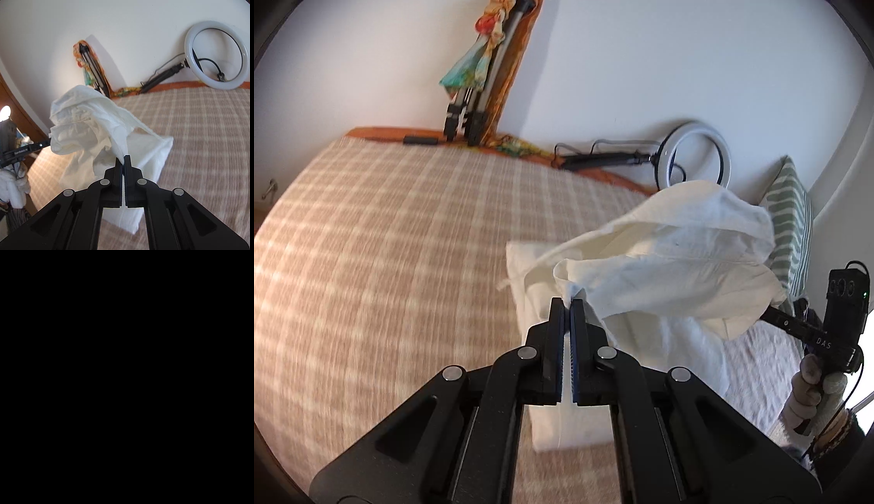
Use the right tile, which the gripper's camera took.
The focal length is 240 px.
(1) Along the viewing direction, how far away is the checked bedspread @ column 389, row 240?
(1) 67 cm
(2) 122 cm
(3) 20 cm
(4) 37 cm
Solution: 3
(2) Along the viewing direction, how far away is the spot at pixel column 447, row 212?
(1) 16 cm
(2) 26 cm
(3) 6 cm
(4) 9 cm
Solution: 2
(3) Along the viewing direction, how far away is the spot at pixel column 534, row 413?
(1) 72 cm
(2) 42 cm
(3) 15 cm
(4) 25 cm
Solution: 3
